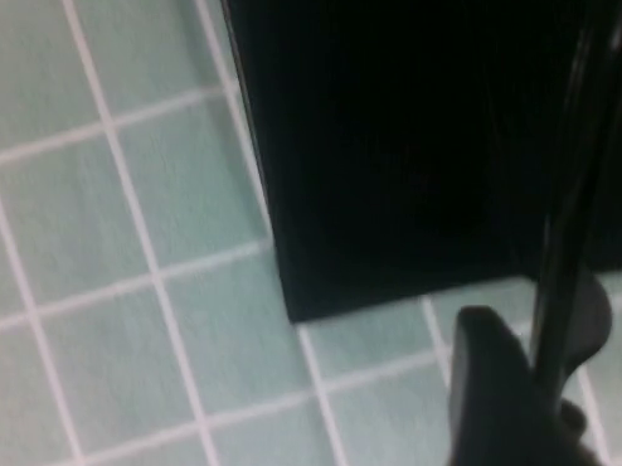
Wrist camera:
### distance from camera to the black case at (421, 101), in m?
Estimated at 0.217m.

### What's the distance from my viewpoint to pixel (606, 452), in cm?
24.9cm.

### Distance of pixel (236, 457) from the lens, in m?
I'd say 0.247m.

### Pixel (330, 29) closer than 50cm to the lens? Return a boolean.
true

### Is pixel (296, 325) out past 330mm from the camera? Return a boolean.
false

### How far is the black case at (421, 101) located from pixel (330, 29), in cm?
Roughly 3.3cm in a straight line.

